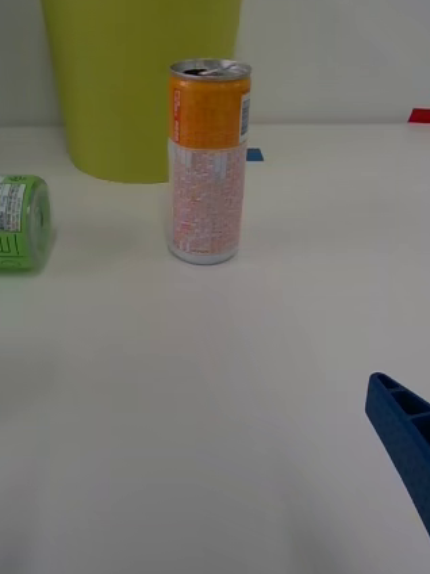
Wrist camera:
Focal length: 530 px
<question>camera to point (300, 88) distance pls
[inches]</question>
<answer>roughly 25.2 inches</answer>
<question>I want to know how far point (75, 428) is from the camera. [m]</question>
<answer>roughly 0.260 meters</answer>
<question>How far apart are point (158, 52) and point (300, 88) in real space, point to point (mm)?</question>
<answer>roughly 272 millimeters</answer>
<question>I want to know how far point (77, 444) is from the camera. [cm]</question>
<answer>roughly 25.3 centimeters</answer>
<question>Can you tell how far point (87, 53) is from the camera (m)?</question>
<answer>roughly 0.424 meters</answer>
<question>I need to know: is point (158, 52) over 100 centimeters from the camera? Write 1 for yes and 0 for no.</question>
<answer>0</answer>
